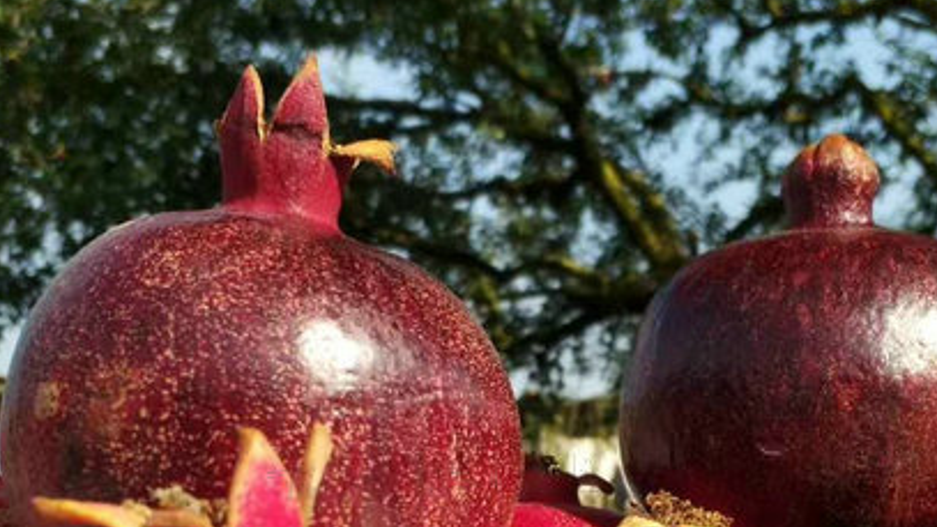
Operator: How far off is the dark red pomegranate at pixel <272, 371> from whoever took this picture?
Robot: 354 mm
